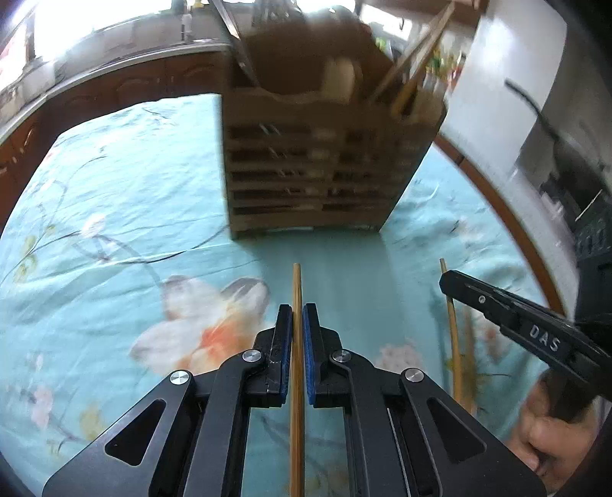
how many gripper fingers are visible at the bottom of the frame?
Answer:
There are two gripper fingers.
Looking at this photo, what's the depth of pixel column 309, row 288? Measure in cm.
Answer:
17.4 cm
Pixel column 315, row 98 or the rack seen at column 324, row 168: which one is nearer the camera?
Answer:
pixel column 315, row 98
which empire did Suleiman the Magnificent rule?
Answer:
the Ottoman Empire
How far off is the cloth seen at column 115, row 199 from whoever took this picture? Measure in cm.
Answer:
19.1 cm
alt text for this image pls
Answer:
A black gripper holds a thin wooden stick upright over a blue floral cloth, with a brown slatted utensil holder behind it.
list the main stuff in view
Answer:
gripper, thin wooden sticks, floral cloth, brown slatted container with utensils, part of a hand
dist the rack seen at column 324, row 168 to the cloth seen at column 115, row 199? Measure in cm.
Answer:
21.3 cm
